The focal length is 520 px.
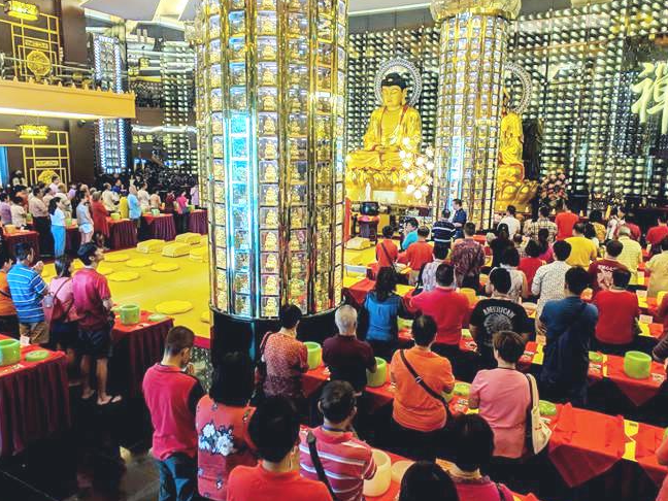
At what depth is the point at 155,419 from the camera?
2779 mm

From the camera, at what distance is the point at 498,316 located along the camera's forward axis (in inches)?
166

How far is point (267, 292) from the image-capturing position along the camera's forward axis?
537 centimetres

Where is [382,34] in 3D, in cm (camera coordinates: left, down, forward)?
(-179, -787, 1874)

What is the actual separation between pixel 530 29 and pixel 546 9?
26.5 inches

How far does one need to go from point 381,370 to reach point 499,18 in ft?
31.0

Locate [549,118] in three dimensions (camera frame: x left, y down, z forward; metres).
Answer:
(-6.44, -3.95, 15.31)

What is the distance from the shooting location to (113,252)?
11.5 m

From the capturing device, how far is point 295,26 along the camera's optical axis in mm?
5010

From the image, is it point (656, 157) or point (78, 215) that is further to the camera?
point (656, 157)

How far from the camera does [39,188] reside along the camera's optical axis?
12374 mm

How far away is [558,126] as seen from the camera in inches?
597

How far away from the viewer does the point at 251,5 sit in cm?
488

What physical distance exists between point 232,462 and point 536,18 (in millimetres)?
16440

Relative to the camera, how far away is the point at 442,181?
11.7 metres

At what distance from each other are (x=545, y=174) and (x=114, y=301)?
41.8 ft

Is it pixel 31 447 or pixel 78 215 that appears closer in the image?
pixel 31 447

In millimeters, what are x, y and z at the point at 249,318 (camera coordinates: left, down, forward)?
(867, 697, 5410)

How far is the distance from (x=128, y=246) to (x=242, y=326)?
7702 millimetres

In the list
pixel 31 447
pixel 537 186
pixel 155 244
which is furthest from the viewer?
pixel 537 186

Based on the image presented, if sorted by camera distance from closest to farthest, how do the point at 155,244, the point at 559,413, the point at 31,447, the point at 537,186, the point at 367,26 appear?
1. the point at 559,413
2. the point at 31,447
3. the point at 155,244
4. the point at 537,186
5. the point at 367,26

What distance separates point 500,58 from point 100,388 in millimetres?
9887
